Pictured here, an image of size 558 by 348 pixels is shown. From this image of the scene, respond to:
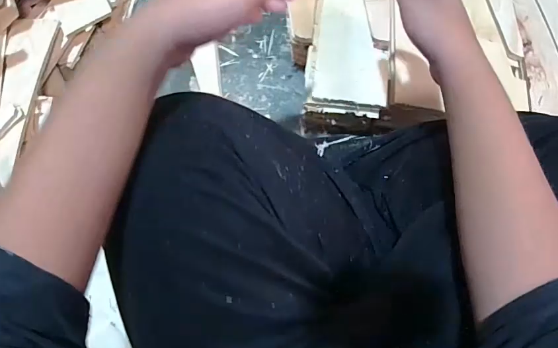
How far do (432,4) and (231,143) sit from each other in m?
0.212

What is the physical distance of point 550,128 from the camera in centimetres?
29.5

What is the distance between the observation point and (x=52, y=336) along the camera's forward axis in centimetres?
20.1

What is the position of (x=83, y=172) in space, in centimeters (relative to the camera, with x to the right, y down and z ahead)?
(-11.3, -0.4, 21.7)

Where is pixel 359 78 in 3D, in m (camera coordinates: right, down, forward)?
(0.104, -0.127, 0.513)

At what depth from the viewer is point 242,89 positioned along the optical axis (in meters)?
0.668

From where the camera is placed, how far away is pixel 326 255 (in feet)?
1.112

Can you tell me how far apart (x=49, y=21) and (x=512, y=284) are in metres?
0.771

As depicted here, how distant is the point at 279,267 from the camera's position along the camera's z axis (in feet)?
0.970

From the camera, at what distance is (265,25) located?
0.701m

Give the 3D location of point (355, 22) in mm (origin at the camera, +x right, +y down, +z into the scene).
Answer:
(106, -216, 538)

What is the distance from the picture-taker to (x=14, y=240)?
0.681 ft

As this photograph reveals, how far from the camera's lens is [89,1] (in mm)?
652

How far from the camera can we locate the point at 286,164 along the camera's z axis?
0.317 meters

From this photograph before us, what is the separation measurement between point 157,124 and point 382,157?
0.250 m
